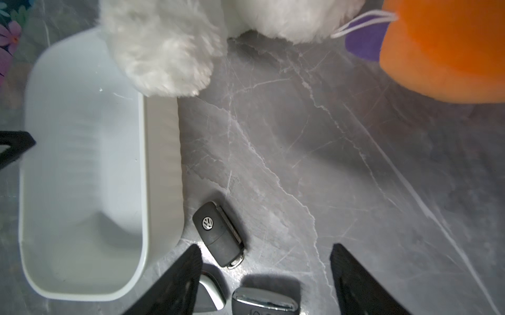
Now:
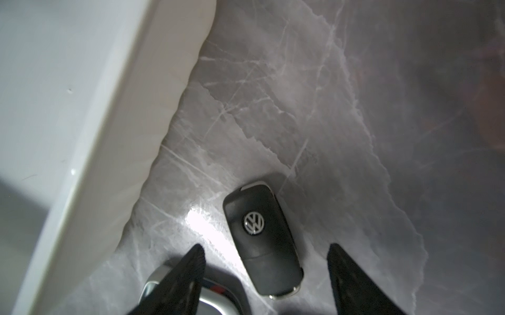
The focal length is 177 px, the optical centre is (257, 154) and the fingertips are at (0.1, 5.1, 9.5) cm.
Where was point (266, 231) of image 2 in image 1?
[214, 226]
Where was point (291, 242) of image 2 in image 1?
[230, 229]
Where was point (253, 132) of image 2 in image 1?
[204, 175]
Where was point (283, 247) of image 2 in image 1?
[225, 233]
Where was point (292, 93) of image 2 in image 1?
[218, 149]
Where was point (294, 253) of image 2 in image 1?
[234, 235]
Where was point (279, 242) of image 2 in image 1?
[222, 230]
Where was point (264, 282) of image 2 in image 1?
[220, 257]
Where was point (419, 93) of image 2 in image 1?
[278, 128]
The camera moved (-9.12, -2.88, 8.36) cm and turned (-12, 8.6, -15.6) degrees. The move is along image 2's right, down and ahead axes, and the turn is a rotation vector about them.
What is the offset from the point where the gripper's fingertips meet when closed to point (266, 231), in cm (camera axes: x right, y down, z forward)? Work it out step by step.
Same point in image 1: (214, 226)
Lens distortion: small
Without the rotation = (214, 226) rotated by (12, -8.6, 15.6) degrees = (175, 171)
Disparity in x = 175 - 266 = -91 px
Pixels from centre = 175 - 257 = -82 px
Depth = (focal length * move right - pixels from centre * move ahead) / disparity = (177 * (-9.12) - (-82) * 8.36) / (-91) = (-1614.24 - (-685.52)) / (-91) = -928.72 / (-91) = 10.2 cm
Right of the camera ~ 0.5 cm
Down from the camera ~ 4.2 cm
Offset = (right, down, depth) - fingertips = (0.5, 4.2, 10.2) - (0.1, 5.1, 9.5) = (0.4, -0.9, 0.7) cm
Between the fingers? maybe
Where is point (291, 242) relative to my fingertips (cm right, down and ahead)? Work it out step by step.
Same point in image 1: (230, 229)
Lens distortion: small
Without the rotation = (230, 229) rotated by (12, -8.6, 15.6) degrees = (190, 178)
Disparity in x = 190 - 291 = -101 px
Pixels from centre = 190 - 257 = -67 px
Depth = (focal length * move right - pixels from centre * move ahead) / disparity = (177 * (-9.12) - (-67) * 8.36) / (-101) = (-1614.24 - (-560.12)) / (-101) = -1054.12 / (-101) = 10.4 cm
Right of the camera ~ 2.0 cm
Down from the camera ~ 4.9 cm
Offset = (right, down, depth) - fingertips = (2.0, 4.9, 10.4) - (0.1, 5.1, 9.5) = (1.9, -0.2, 0.9) cm
Between the fingers? maybe
